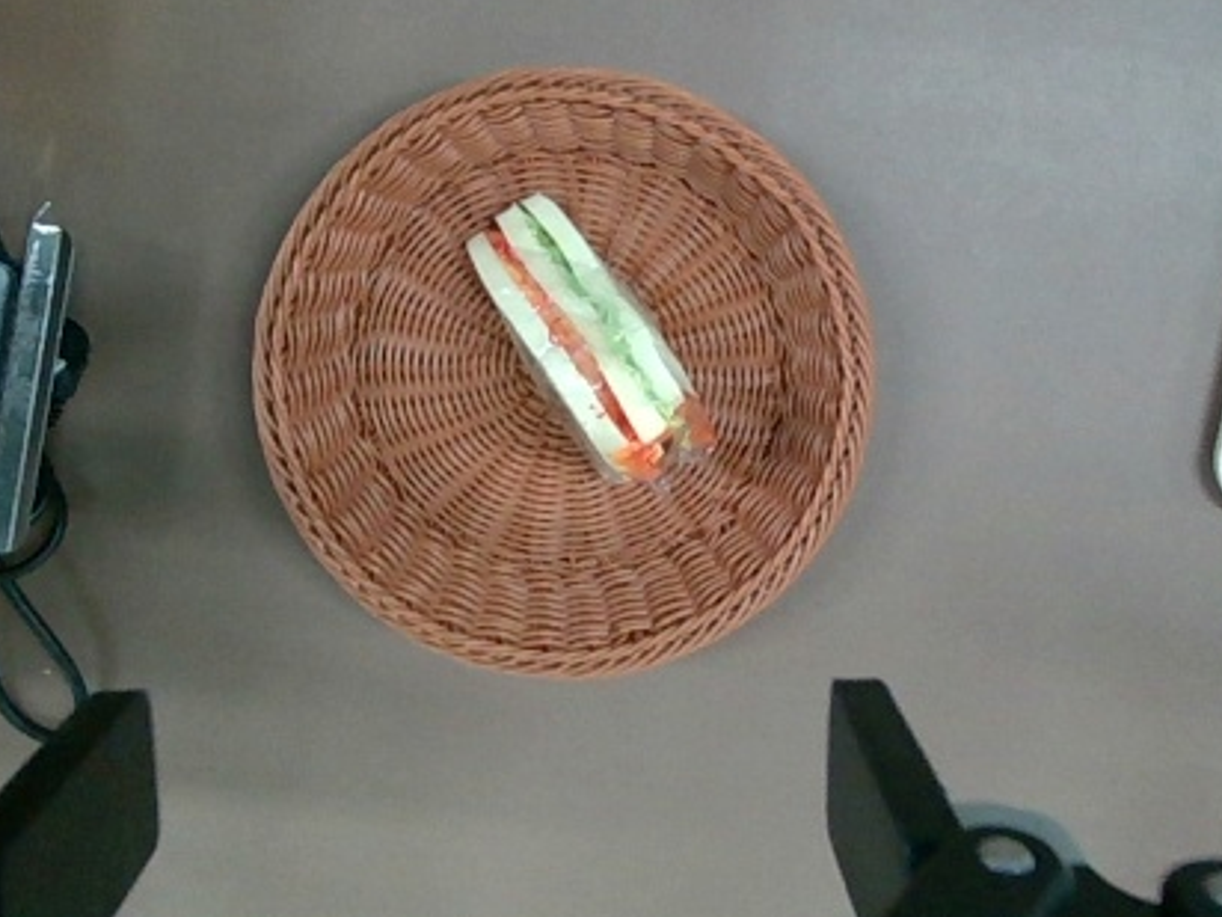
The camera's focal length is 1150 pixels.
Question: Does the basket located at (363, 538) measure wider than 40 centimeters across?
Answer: no

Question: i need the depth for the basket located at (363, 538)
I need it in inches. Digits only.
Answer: 22.2

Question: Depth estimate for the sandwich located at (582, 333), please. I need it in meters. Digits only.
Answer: 0.498

